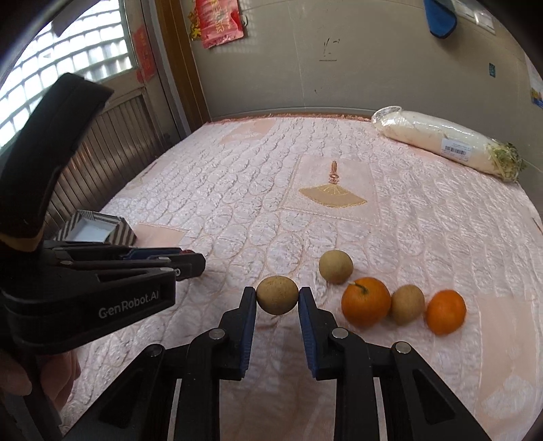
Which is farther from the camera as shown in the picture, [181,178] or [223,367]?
[181,178]

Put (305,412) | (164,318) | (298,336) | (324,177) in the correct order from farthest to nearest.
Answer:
(324,177), (164,318), (298,336), (305,412)

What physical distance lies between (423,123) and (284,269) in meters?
0.33

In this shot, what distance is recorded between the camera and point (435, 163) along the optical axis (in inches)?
9.66

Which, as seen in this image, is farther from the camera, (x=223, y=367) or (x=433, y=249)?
(x=433, y=249)

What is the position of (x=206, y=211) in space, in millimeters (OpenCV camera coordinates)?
(-78, -34, 237)

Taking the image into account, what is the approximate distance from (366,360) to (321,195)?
192mm

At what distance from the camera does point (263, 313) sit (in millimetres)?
144

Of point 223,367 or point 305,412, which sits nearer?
point 223,367

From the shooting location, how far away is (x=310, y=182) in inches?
9.74

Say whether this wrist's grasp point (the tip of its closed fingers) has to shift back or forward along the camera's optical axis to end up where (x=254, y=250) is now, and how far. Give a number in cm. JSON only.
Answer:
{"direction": "forward", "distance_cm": 5.8}

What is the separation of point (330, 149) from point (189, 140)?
383 mm

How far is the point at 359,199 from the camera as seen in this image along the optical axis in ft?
0.70

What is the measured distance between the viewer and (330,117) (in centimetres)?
42.4

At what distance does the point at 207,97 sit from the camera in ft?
2.07

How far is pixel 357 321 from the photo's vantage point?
4.54 inches

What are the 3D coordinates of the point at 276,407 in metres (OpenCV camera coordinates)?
(0.002, 0.102, 0.098)

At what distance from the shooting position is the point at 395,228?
0.18 m

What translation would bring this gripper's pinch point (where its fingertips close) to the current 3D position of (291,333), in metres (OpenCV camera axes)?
(0.011, 0.026, 0.002)

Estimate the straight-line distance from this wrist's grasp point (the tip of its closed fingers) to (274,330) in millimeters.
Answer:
26

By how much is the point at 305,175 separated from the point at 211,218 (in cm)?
13.1

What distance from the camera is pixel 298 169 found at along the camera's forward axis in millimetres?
272

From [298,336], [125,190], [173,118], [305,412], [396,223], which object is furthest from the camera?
[173,118]

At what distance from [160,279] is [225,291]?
0.08 metres

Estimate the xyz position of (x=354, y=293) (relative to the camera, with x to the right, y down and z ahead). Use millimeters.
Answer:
(49, 32, 117)

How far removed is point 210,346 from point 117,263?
0.06 metres

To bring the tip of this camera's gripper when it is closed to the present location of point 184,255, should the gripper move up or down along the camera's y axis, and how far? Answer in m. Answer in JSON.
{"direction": "up", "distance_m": 0.026}
